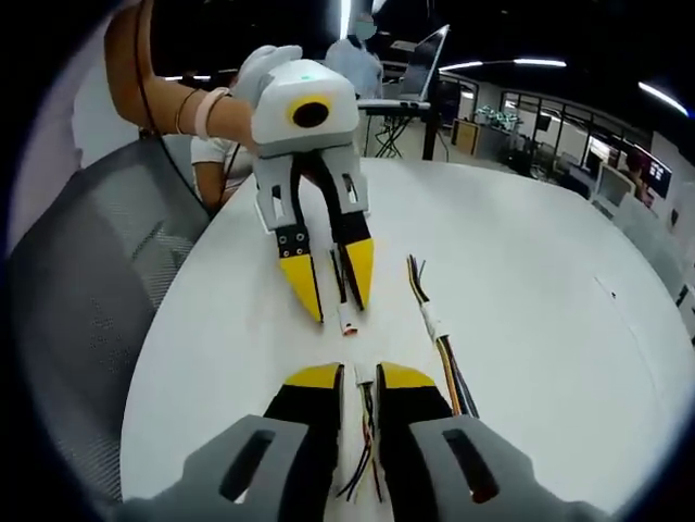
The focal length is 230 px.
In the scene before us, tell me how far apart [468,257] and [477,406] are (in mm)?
161

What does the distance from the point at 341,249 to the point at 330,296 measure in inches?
1.72

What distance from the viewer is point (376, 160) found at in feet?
1.663

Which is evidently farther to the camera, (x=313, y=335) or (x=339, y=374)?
(x=313, y=335)

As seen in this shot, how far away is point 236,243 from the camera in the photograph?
243mm

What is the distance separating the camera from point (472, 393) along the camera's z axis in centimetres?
12.1

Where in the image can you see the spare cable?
[433,321]

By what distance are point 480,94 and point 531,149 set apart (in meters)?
2.150

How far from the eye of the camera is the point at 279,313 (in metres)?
0.171

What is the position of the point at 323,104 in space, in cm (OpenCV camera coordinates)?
(-2.0, -9.7, 11.4)

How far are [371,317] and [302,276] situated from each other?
62mm

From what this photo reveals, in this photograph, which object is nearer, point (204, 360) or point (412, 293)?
point (204, 360)

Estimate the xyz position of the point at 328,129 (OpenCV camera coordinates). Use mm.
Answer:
(-18, -91, 135)

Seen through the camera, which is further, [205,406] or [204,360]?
[204,360]

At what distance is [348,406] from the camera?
0.392 ft

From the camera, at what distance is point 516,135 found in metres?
3.621

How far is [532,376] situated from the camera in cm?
12.1

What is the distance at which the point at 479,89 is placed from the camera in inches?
156.71
